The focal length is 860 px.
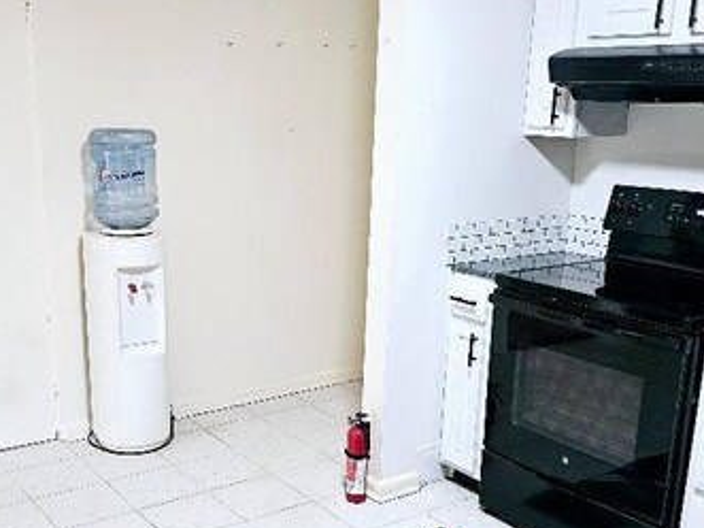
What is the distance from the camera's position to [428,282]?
3.37 m

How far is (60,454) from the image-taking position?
12.2 ft

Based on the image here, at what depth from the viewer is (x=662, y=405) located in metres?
2.70

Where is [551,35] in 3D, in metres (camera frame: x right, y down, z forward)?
(0.72, -0.83, 3.37)

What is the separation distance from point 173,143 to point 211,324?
911 mm

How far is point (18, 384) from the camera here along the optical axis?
12.1 ft

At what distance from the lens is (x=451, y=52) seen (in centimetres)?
324

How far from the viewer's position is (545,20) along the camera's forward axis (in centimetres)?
339

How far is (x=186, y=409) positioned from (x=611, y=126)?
2337 mm

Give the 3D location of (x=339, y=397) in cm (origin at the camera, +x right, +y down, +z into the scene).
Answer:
(-7, 72, 464)

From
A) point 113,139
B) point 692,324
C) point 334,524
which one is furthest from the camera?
point 113,139

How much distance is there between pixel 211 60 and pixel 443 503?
7.31ft

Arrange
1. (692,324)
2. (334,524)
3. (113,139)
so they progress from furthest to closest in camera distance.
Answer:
(113,139)
(334,524)
(692,324)

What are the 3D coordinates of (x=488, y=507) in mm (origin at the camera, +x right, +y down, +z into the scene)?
(521, 941, 3314)

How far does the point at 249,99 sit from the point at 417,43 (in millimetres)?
1269

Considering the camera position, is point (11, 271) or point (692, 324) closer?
point (692, 324)

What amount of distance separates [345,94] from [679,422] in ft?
8.23

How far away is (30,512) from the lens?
316cm

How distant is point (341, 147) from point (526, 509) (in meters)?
2.18

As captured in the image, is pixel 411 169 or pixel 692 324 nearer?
pixel 692 324

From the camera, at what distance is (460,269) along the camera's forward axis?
337cm

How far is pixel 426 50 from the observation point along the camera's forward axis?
10.4 feet
